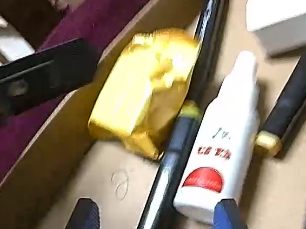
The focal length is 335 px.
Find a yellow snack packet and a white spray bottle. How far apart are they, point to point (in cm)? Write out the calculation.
Yellow snack packet: at (141, 92), depth ≈ 18.1 cm
White spray bottle: at (223, 138), depth ≈ 15.1 cm
Gap across the image ≈ 4.5 cm
Depth gap = 18.1 - 15.1 = 3.0 cm
Straight-line distance = √(gap across the image² + depth gap²) = √(4.5² + 3.0²) = 5.4 cm
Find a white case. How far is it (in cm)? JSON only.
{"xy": [287, 14], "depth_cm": 18.2}
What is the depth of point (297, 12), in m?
0.179
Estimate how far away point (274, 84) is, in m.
0.190
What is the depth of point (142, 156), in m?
0.197
